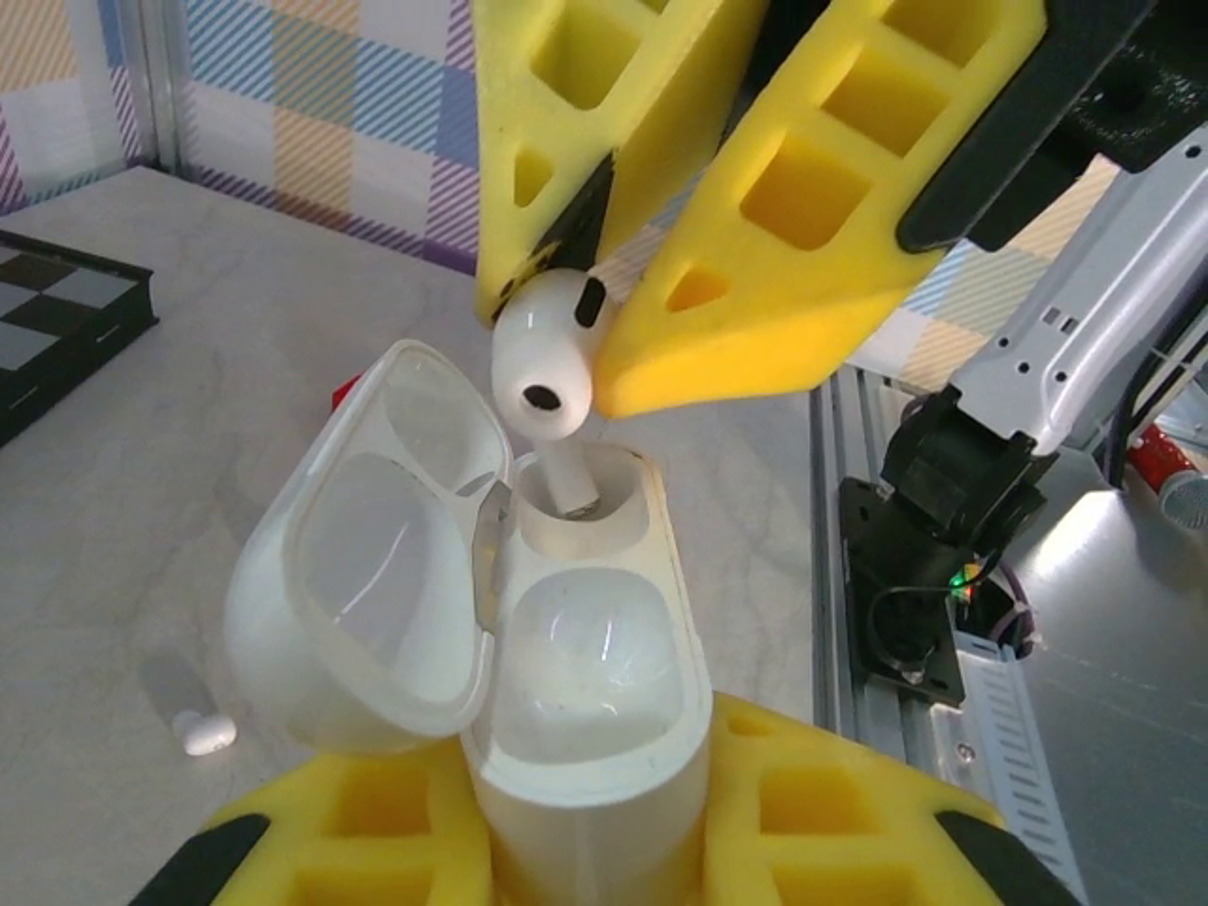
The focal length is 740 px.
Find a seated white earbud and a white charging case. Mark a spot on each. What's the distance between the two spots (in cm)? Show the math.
Seated white earbud: at (552, 329), depth ≈ 8.1 cm
White charging case: at (412, 603), depth ≈ 6.0 cm
Gap in the image plane ≈ 2.8 cm
Depth gap = 8.1 − 6.0 = 2.1 cm
Distance = √(gap in the image plane² + depth gap²) = √(2.8² + 2.1²) = 3.5 cm
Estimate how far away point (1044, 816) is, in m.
0.407
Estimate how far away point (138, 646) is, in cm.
35.7
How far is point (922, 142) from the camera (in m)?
0.074
